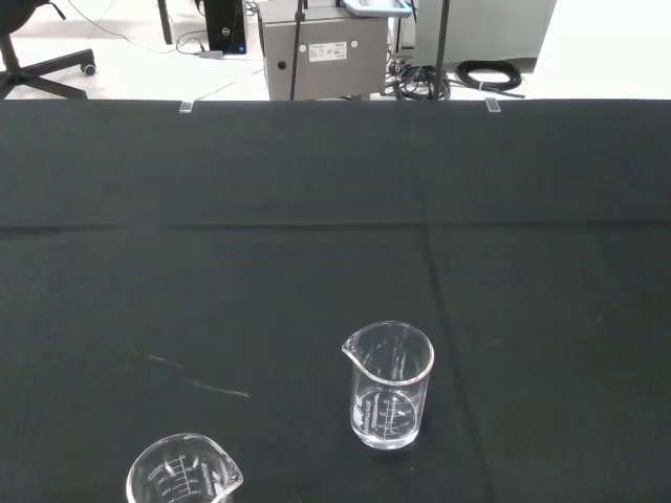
1. Find which of the grey equipment box located at [324, 52] and pixel [460, 260] lies farther from the camera. Tell me briefly.
The grey equipment box located at [324, 52] sits farther back.
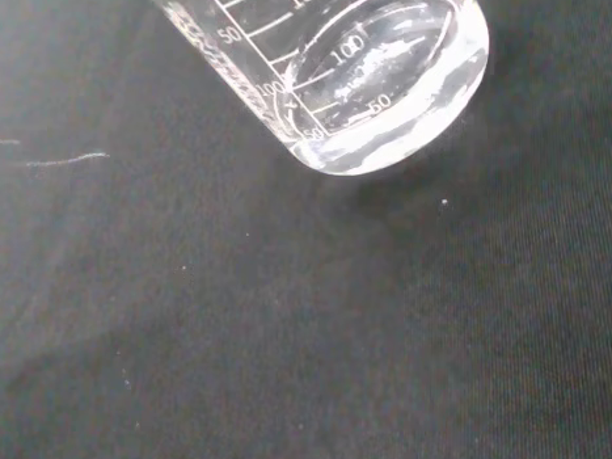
2. Find which of pixel [33, 118] and pixel [532, 116] lies farther from the camera. Tell me briefly.
Pixel [33, 118] sits farther back.
